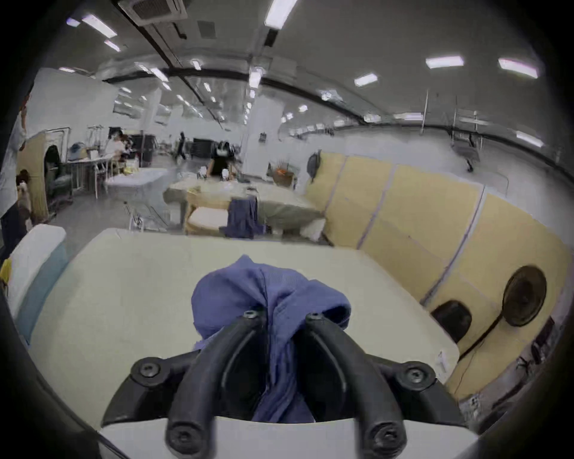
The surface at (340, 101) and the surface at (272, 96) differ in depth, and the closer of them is the surface at (272, 96).
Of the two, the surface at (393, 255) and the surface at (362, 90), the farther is the surface at (362, 90).
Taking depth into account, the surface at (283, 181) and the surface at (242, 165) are 180 cm apart.
